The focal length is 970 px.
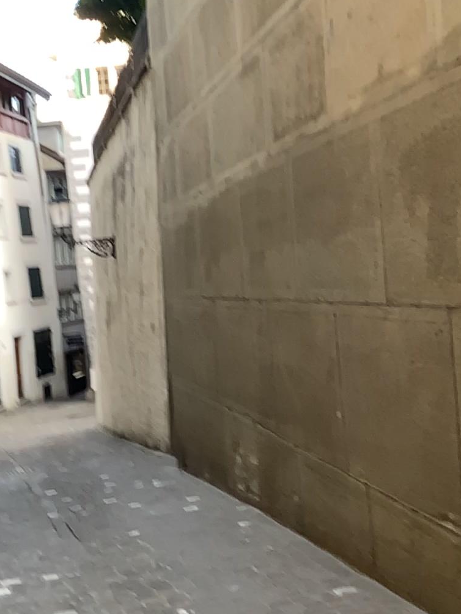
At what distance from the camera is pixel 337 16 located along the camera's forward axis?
4752 millimetres

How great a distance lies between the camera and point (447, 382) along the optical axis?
3.89 meters

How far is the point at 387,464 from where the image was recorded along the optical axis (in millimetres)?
4607

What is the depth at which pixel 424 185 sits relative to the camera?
3.95 meters

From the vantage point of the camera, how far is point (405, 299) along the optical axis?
4.22 m
